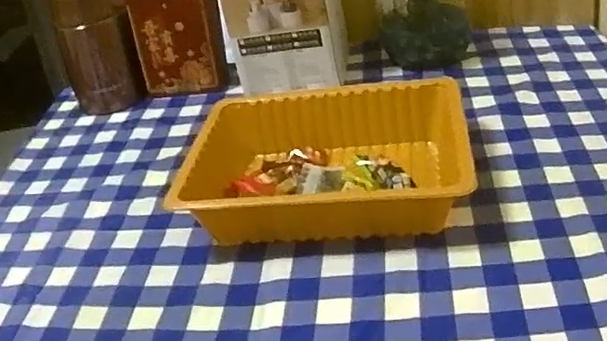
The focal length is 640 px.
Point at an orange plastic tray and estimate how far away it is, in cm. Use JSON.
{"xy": [407, 122], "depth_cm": 69.9}
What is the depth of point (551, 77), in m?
0.800
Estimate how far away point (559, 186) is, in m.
0.610
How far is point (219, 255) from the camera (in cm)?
60.1
